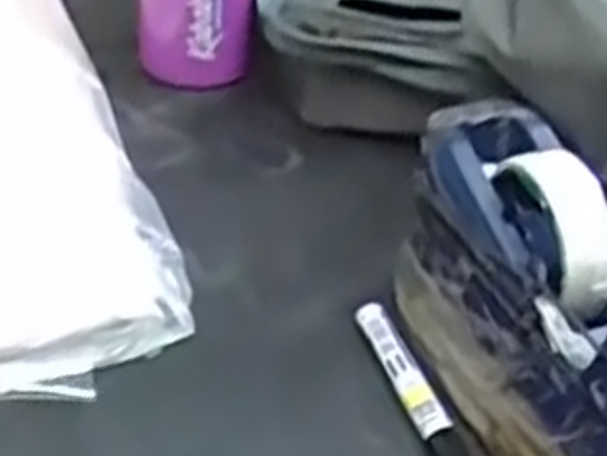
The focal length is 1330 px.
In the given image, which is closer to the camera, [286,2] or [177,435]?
[177,435]

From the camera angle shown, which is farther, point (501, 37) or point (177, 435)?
point (501, 37)

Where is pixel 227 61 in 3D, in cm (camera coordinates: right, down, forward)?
(-4.9, -10.7, 85.4)

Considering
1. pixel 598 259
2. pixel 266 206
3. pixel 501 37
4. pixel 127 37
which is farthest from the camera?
pixel 127 37

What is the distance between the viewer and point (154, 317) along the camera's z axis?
675 mm

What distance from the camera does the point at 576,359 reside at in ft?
1.837

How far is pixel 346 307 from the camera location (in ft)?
2.301

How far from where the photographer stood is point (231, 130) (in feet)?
2.709

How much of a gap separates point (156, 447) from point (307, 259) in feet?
0.537

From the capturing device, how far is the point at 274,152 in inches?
31.95

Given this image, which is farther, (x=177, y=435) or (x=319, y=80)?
(x=319, y=80)

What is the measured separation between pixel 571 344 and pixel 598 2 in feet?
0.679

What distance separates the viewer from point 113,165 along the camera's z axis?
0.788 metres

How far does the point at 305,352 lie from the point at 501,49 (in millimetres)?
189

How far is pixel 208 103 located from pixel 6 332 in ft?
0.783

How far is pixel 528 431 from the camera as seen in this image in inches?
23.27

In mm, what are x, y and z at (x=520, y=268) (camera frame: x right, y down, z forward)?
(97, 18, 593)

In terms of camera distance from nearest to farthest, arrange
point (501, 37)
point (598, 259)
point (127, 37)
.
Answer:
1. point (598, 259)
2. point (501, 37)
3. point (127, 37)

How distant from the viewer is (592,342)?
544 mm

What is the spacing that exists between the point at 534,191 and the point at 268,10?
0.885ft

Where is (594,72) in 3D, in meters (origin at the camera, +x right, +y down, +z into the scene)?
(0.145, -0.078, 0.667)

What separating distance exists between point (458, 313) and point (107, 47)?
0.386m

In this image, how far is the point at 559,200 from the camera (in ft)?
1.927
